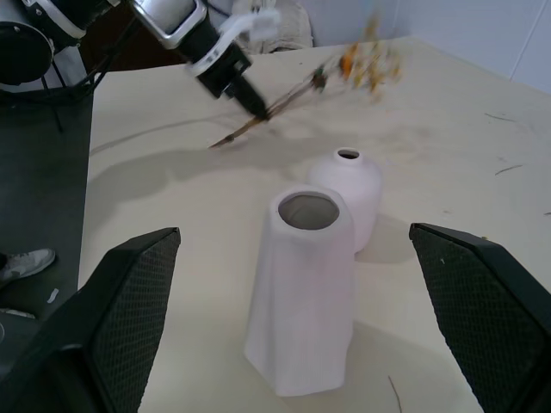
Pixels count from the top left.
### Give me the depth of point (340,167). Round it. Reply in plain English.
In this image, the depth of point (340,167) is roughly 11in.

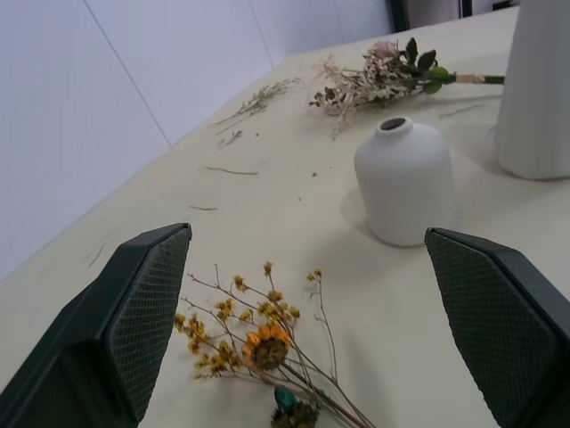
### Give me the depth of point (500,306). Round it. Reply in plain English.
In this image, the depth of point (500,306) is roughly 3in.

